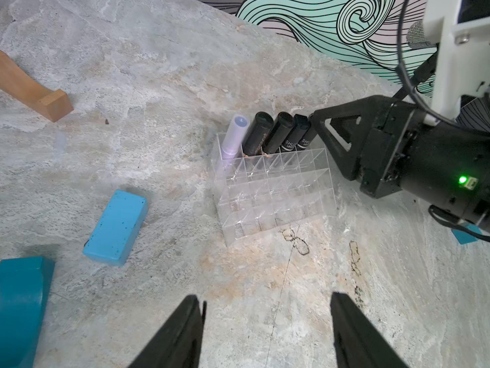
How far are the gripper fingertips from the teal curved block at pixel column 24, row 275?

About 19.5 centimetres

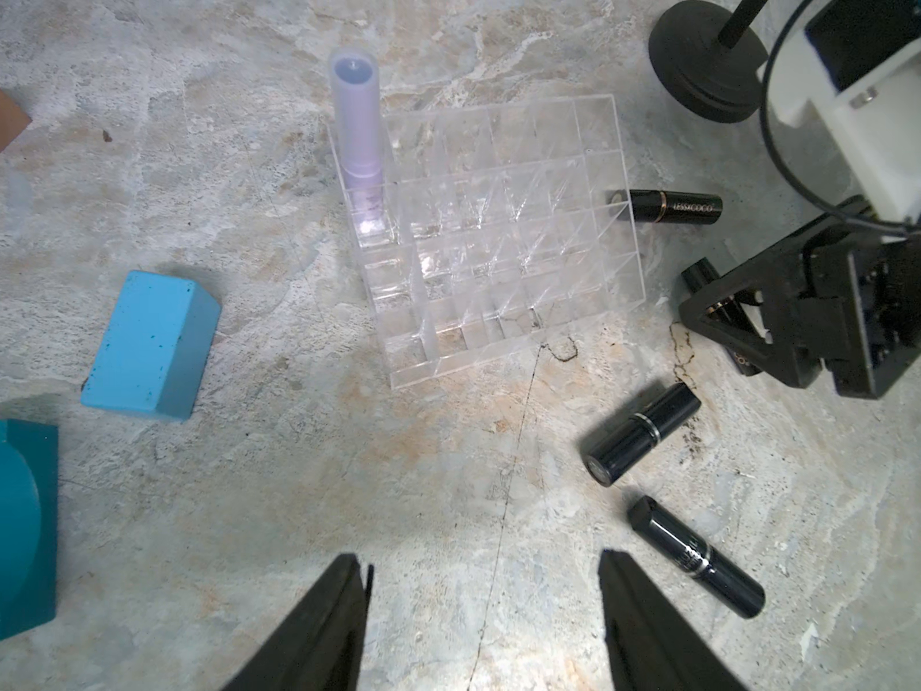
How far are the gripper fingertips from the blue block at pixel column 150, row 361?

About 16.1 centimetres

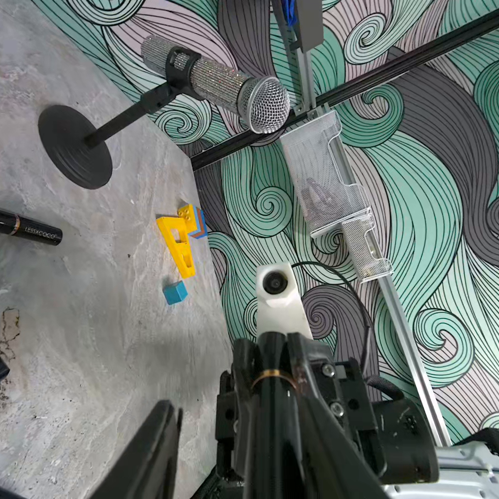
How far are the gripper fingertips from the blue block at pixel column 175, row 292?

About 42.7 centimetres

